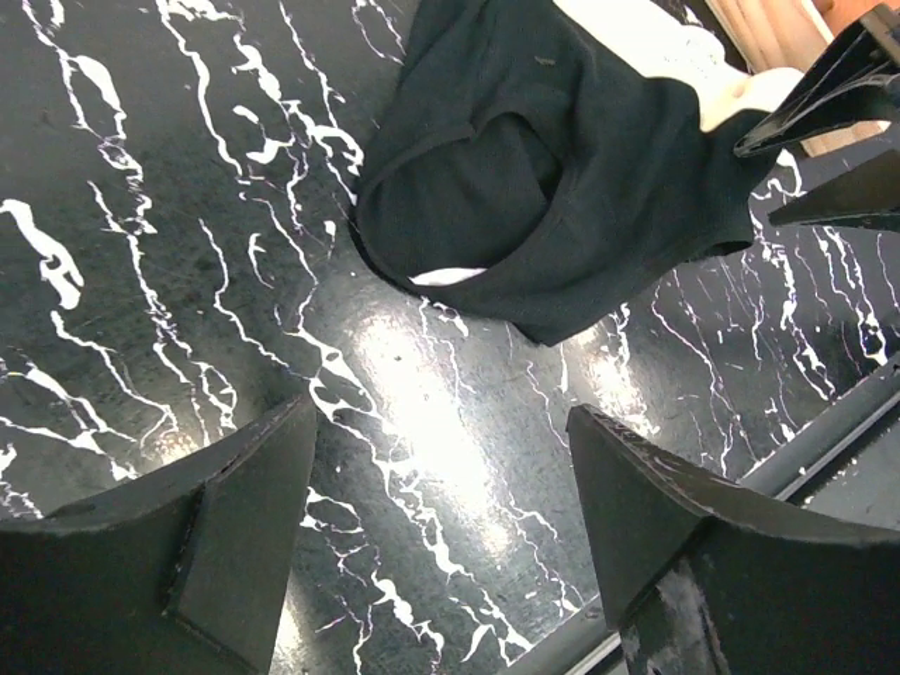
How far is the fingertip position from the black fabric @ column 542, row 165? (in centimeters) about 20.9 cm
